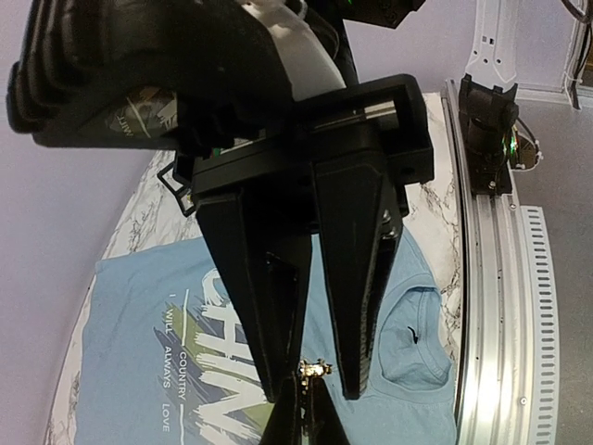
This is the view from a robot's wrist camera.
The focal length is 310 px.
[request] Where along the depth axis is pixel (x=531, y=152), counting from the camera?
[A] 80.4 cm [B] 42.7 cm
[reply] [B]
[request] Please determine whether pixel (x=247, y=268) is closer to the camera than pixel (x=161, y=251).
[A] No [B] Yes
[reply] [B]
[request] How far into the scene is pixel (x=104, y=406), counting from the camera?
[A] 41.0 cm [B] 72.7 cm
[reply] [A]
